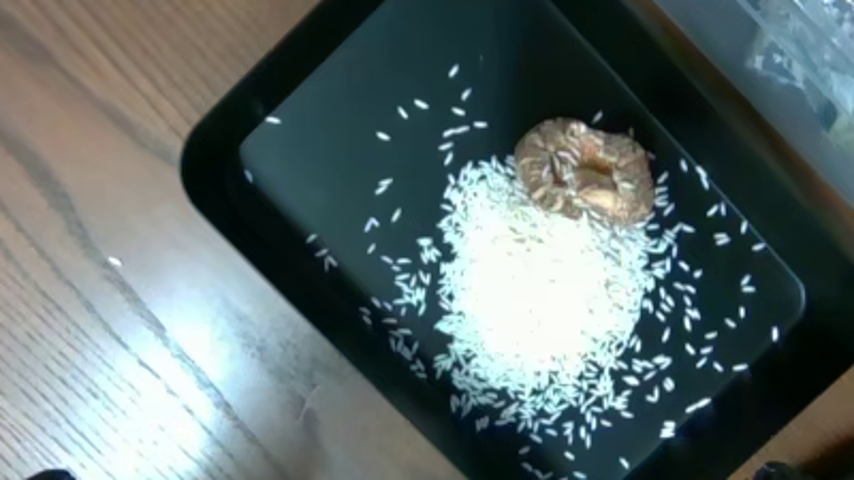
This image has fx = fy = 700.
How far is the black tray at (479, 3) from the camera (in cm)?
31.6
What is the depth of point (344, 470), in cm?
34.5
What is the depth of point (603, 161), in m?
0.312
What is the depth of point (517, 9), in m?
0.317
